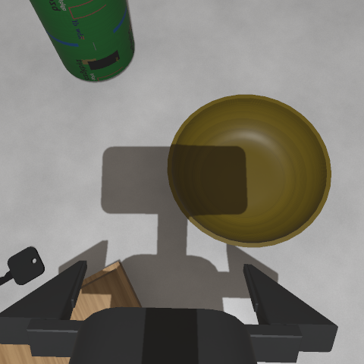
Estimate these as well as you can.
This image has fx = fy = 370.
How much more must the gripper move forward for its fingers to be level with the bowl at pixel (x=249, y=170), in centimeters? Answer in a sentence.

Projected onto the approach axis, the distance from the fingertips to the bowl at pixel (x=249, y=170) comes to 11.6cm.

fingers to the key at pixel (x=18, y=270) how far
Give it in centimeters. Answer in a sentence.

From the end effector fingertips to the key at pixel (x=18, y=270) it is 14.4cm.

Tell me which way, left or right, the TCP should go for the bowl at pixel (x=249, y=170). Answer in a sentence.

In the photo, the bowl at pixel (x=249, y=170) is found to the right of the gripper.

